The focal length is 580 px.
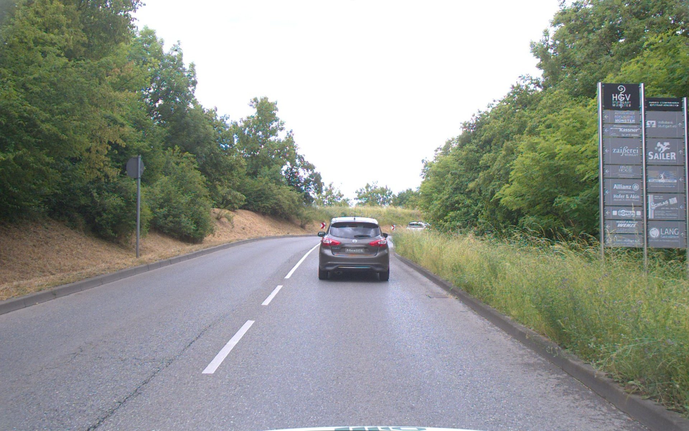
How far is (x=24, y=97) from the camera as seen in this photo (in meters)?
10.4

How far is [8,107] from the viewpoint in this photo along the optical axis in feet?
33.5

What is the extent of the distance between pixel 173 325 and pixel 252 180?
142 ft

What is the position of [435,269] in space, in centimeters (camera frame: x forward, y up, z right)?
(1533, -144, 227)

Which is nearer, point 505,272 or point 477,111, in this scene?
point 505,272

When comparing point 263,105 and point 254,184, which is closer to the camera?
point 254,184

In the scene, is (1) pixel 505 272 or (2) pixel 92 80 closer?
(1) pixel 505 272

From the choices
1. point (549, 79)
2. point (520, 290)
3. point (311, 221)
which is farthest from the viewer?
point (311, 221)

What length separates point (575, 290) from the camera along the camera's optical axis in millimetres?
6237

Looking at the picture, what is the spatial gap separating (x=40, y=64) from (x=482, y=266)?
9.34m

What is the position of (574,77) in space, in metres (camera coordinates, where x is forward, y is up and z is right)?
(20.45, 4.52, 7.93)

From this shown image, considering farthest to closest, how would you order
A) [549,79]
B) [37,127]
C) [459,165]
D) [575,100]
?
1. [459,165]
2. [549,79]
3. [575,100]
4. [37,127]

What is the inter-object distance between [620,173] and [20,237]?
13494 millimetres

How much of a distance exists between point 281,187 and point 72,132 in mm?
38907

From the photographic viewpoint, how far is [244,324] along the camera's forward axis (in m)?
8.31

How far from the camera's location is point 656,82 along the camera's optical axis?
1015 centimetres

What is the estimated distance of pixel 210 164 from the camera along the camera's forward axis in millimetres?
35294

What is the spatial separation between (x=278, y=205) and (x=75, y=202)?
31186 millimetres

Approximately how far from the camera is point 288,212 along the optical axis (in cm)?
4841

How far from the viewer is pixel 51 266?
13418 millimetres

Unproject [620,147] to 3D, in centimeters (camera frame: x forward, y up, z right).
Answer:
(932, 99, 435)

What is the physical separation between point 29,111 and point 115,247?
8795 millimetres

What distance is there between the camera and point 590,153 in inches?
451
